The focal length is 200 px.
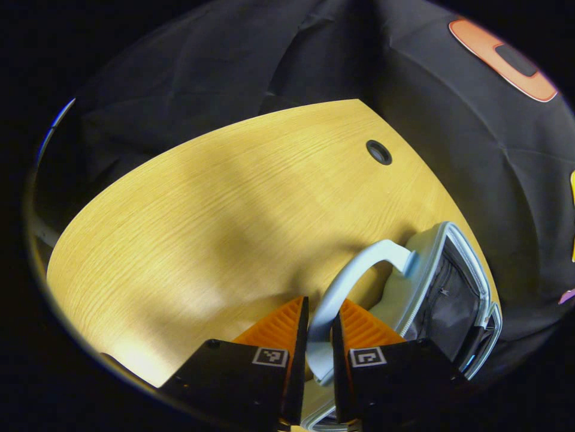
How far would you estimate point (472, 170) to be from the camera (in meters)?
0.239

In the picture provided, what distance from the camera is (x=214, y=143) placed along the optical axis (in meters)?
0.172

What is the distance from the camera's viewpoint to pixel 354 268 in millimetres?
115

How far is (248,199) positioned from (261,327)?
0.373 ft

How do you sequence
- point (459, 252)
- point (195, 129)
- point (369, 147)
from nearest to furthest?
point (459, 252) → point (369, 147) → point (195, 129)

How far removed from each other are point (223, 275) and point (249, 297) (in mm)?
27

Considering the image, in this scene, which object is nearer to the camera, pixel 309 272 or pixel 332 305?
pixel 332 305

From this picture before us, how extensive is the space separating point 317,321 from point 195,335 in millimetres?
95

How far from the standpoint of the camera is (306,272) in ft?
0.500

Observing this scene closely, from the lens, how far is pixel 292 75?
0.370m

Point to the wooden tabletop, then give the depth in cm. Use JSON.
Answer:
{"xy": [212, 210], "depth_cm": 14.8}

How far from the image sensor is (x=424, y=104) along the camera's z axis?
9.15 inches

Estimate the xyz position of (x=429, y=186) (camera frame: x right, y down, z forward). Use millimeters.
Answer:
(267, -66, 283)

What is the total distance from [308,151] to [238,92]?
1.327 feet

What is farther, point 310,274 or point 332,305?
point 310,274

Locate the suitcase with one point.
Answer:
(451, 287)

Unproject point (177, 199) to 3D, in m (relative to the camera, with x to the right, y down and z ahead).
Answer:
(-0.094, -0.016, 0.141)

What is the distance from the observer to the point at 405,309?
0.101 m

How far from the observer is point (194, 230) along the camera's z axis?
138 mm
